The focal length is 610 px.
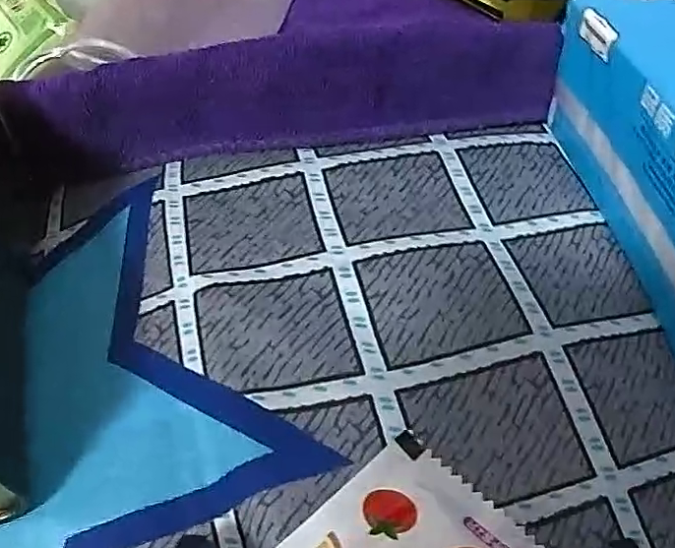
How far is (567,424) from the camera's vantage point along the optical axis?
12.6 centimetres

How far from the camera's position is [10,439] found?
12.3 cm

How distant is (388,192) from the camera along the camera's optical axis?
181 mm

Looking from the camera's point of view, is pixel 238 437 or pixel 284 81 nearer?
pixel 238 437

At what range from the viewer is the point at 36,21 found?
0.20 meters

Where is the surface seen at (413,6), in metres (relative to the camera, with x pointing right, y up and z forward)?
(0.032, 0.127, 0.263)

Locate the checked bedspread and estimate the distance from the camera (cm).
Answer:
(468, 317), 14.8 cm

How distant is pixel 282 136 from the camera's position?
7.54 inches

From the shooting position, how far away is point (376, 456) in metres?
0.12

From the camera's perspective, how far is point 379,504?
116mm

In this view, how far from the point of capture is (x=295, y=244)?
0.548 feet

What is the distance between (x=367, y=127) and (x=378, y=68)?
2.1cm

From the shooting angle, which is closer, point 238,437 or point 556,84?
point 238,437

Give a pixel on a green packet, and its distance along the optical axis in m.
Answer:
(1, 22), 0.204 m

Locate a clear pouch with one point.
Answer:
[183,2]

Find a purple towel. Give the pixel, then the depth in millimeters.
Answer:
(321, 51), 173 millimeters

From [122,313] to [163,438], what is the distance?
4.2 cm

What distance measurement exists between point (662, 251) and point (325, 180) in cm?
9.9

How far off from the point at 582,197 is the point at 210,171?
4.58 inches

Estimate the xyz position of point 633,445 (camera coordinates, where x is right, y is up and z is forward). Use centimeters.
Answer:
(6.7, -3.7, 12.1)

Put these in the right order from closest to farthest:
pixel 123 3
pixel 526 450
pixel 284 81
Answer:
pixel 526 450 → pixel 284 81 → pixel 123 3
